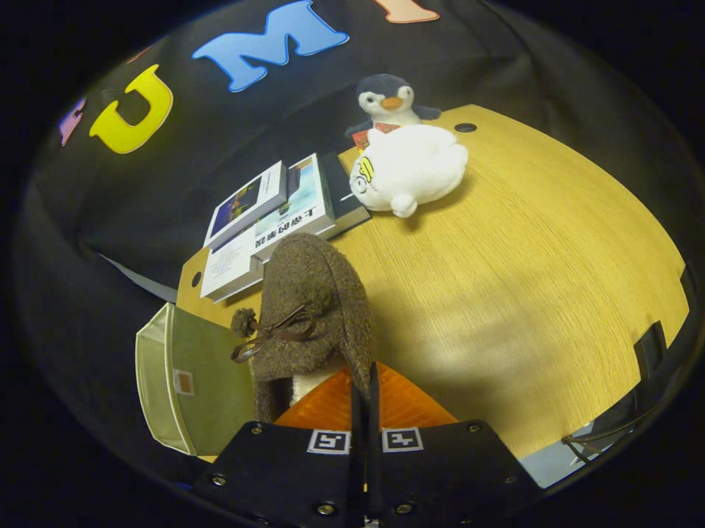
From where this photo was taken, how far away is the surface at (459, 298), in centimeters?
27.4
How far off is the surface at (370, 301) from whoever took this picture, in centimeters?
33.3
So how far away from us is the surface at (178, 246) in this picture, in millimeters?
778
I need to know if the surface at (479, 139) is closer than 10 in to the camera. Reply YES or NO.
NO
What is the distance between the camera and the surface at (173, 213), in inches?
26.2
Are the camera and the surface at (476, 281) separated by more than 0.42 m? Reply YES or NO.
NO
